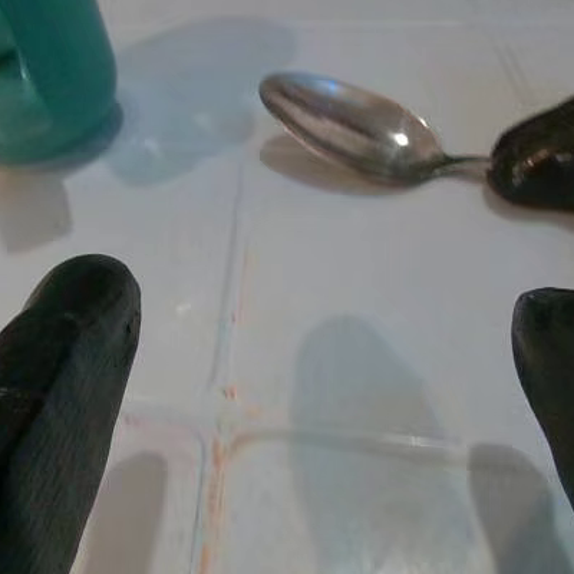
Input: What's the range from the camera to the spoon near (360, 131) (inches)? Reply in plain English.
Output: The distance between the lens and the spoon near (360, 131) is 7.5 inches.
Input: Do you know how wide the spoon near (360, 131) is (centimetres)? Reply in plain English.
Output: The physical width of the spoon near (360, 131) comes out to 2.7 centimetres.
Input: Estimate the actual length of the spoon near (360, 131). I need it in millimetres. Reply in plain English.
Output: End to end, the spoon near (360, 131) spans about 76 millimetres.
